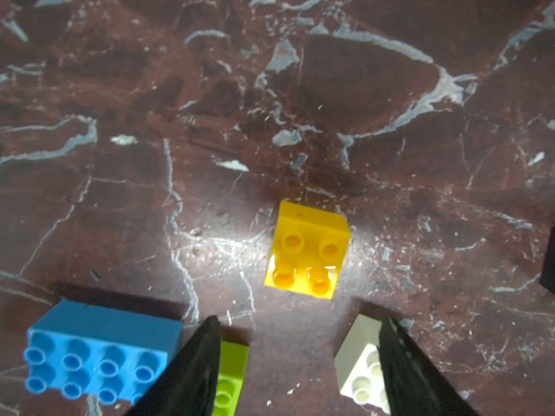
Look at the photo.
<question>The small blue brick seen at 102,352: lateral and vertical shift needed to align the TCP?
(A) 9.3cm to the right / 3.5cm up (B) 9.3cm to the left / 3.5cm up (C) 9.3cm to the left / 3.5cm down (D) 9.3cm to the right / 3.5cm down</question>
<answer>C</answer>
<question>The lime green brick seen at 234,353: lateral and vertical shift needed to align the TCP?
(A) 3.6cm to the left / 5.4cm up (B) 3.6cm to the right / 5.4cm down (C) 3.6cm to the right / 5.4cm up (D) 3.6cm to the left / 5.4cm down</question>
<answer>D</answer>
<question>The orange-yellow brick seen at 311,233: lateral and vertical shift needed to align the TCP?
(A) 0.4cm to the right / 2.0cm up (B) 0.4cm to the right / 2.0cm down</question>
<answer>A</answer>
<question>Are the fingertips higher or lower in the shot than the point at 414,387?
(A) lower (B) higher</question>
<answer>B</answer>
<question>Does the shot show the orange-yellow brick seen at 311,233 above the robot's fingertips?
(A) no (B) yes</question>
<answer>B</answer>
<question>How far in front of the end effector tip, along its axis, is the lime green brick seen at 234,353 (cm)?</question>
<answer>2.4cm</answer>
